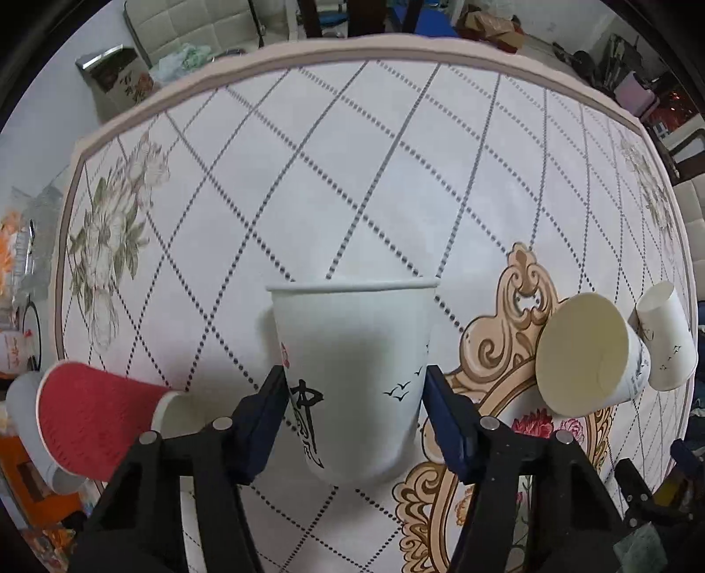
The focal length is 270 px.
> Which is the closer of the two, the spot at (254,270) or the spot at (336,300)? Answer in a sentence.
The closer one is the spot at (336,300).
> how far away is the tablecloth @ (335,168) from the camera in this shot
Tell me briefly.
Around 16.0 centimetres.
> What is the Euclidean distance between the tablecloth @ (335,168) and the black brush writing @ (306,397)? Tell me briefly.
~13.8 centimetres
